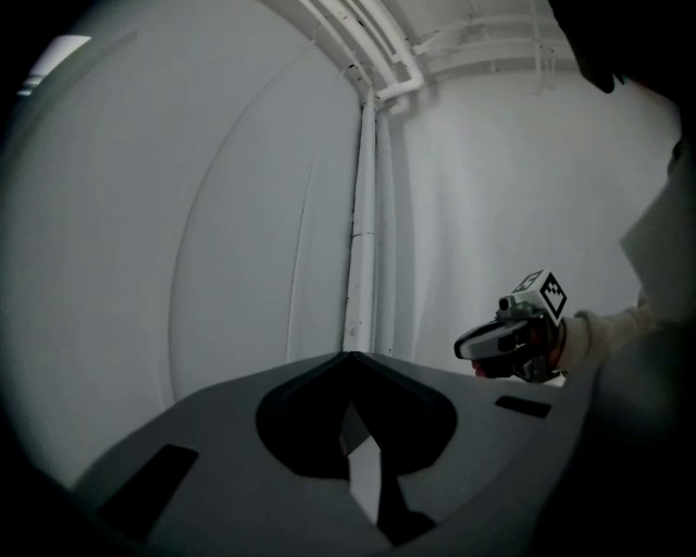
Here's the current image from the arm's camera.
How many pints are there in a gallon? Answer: 8 pints
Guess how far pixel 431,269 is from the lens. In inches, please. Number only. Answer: 39
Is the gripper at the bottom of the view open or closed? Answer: It looks closed
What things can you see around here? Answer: Pale walls, pipes, a gripper, a hand holding a device with a marker cube
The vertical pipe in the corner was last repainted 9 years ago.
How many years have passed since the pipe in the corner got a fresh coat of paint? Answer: The pipe was last repainted 9 years ago.
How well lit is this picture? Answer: It is rather dim and washed of colour, with dark edges around the fisheye view.
